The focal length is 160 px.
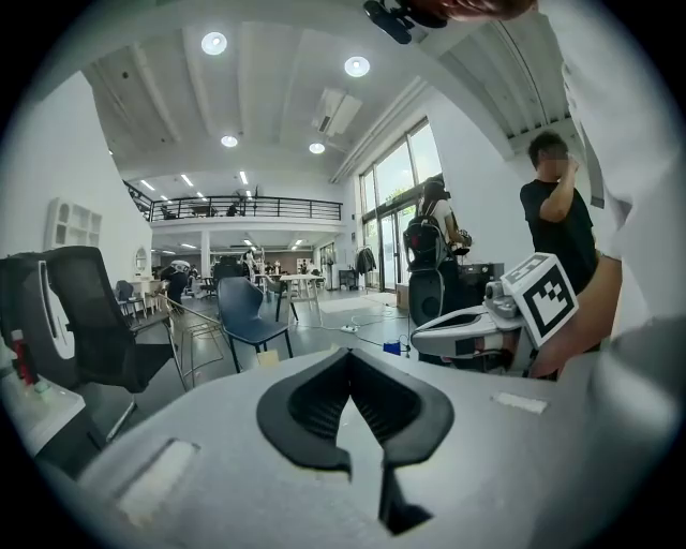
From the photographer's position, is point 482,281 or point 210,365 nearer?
point 210,365

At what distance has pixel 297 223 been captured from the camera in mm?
5704

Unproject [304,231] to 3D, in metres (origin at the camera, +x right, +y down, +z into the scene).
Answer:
(-1.483, -1.455, 5.881)

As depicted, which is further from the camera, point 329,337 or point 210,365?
point 329,337

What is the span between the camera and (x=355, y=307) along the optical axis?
3403 millimetres

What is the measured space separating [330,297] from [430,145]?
4.675m

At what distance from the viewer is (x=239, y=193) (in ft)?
17.850

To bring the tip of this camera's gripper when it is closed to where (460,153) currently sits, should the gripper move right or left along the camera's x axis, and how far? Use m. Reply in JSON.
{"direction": "right", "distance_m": 2.017}

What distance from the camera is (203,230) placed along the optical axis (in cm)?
434.7

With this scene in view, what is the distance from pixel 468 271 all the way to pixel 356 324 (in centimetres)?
170.5

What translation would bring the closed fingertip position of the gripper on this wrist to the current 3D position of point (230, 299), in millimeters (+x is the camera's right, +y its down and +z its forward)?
(-919, 189, 1021)

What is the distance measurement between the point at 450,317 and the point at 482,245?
2.726 m

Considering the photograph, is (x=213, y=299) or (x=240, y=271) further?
(x=213, y=299)

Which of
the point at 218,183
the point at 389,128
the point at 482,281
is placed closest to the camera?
the point at 482,281

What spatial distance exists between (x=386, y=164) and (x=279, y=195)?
4.044m

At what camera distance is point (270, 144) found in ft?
15.071

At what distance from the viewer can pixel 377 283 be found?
5271mm

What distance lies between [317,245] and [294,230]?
162.9cm

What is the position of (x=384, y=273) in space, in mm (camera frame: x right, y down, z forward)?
(1257, 135, 4998)

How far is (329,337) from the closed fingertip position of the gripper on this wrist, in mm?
2021

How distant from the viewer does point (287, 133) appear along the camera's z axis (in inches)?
168.46

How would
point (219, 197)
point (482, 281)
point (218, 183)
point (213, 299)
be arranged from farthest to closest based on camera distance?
point (218, 183) → point (219, 197) → point (213, 299) → point (482, 281)

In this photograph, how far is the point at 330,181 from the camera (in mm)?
6313

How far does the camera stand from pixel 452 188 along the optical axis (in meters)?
2.381

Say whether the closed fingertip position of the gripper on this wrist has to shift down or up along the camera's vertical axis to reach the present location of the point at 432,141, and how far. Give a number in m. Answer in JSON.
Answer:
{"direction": "up", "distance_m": 3.013}

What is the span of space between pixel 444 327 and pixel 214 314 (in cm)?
395.6

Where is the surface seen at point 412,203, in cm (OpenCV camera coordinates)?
(169.6, -167.0, 370.7)
